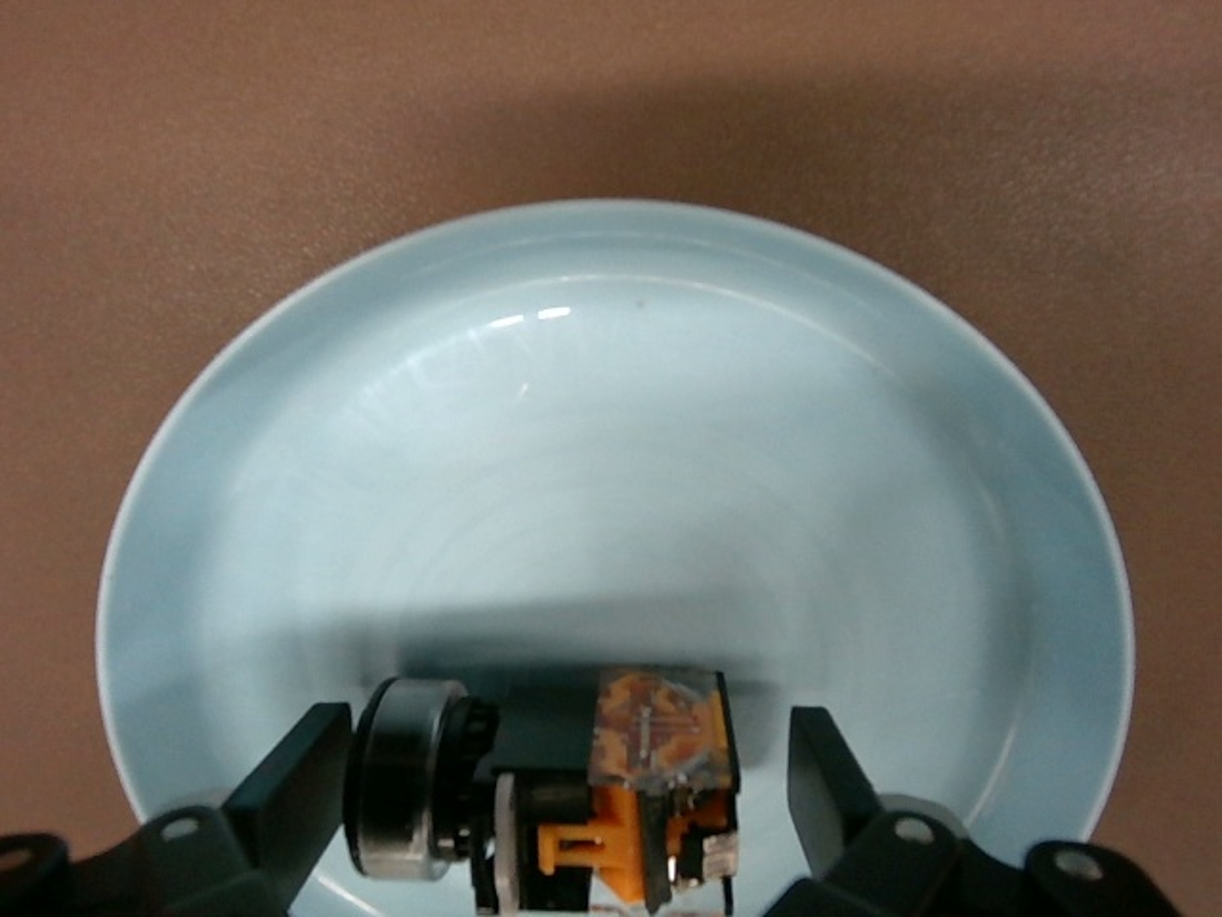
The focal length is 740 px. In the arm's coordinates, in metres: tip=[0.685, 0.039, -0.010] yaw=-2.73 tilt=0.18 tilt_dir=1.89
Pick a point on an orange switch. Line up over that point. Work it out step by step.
Orange switch: at (640, 784)
Spot straight below the gripper: (570, 746)
Offset right in the image: about 0.016 m
Offset up in the image: about 0.024 m (measured parallel to the ground, though from here the point appears below the landing spot)
Image right, in the arm's axes = (cos(yaw), sin(yaw)) = (cos(-2.73), sin(-2.73)) = (-0.916, -0.400)
Image up, in the arm's axes = (-sin(yaw), cos(yaw)) = (0.400, -0.916)
Move = offset right * image right + offset up * image up = 0.016 * (-0.916, -0.400) + 0.024 * (0.400, -0.916) = (-0.005, -0.028) m
New position = tip + move = (0.685, 0.039) + (-0.005, -0.028) = (0.680, 0.011) m
Length of the move = sqrt((-0.005)^2 + (-0.028)^2) = 0.028 m
Lined up to begin with (within 0.02 m)? 0.028 >= 0.02, so no
